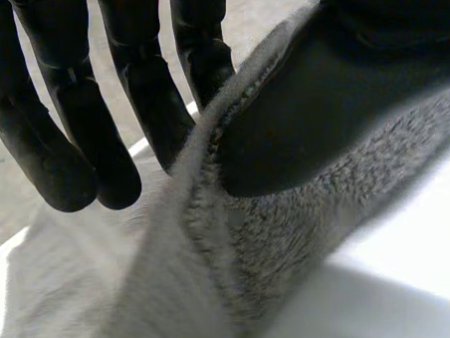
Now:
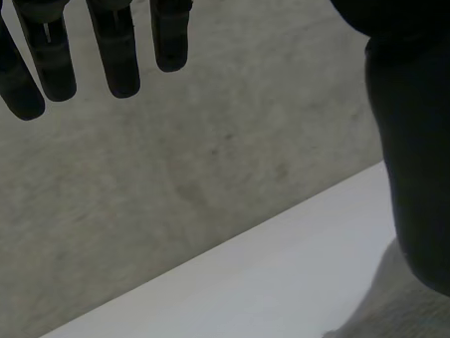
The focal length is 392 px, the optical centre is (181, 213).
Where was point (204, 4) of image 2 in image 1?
out of view
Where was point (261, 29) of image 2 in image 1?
out of view
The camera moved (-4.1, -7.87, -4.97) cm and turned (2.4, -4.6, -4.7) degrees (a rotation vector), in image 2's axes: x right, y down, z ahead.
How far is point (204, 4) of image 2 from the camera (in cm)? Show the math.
Match in image 1: out of view, so can't triangulate
Depth by eye ≈ 67.0 cm
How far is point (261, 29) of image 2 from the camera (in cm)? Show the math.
Match in image 1: out of view, so can't triangulate
Depth by eye ≈ 71.0 cm
